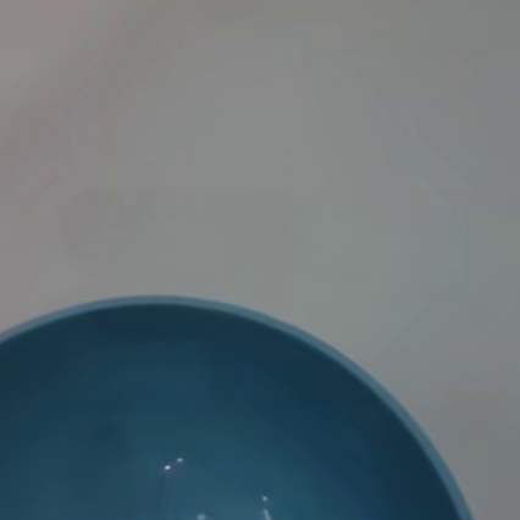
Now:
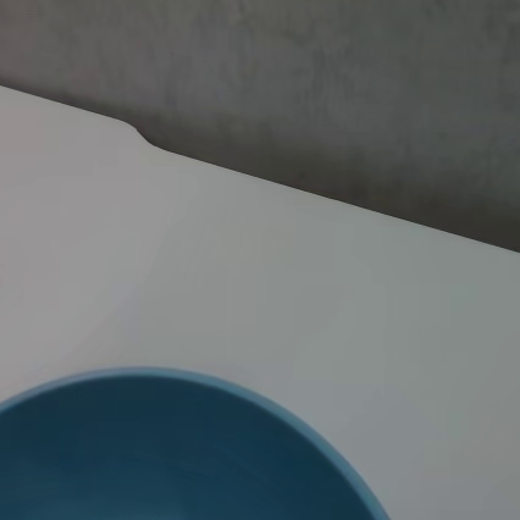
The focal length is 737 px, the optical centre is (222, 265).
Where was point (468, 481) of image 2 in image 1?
[481, 196]
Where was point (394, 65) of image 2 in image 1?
out of view
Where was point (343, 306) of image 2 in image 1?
[350, 33]
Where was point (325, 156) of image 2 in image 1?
out of view
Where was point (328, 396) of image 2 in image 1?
[332, 121]
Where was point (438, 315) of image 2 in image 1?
[457, 37]
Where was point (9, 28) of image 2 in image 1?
out of view
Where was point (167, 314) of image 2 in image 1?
[153, 47]
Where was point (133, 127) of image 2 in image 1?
out of view
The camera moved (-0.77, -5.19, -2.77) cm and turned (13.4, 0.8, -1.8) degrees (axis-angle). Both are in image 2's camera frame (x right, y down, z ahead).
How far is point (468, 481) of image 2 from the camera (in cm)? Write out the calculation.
In image 1: (481, 196)
Lens distortion: small
Corrected for the turn = (481, 196) rotated by (-13.4, -0.8, 1.8) degrees = (470, 377)
Shift in y = 377 − 481 = -104 px
Pixels from centre = 377 − 265 = 112 px
Depth = (focal length × move down − pixels from centre × move ahead) / shift = (737 × (-5.19) − 112 × (-2.77)) / (-104) = (-3825.03 − (-310.24)) / (-104) = -3514.79 / (-104) = 33.8 cm
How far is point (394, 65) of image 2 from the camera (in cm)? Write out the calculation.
In image 1: out of view, so can't triangulate
Depth ≈ 49.6 cm
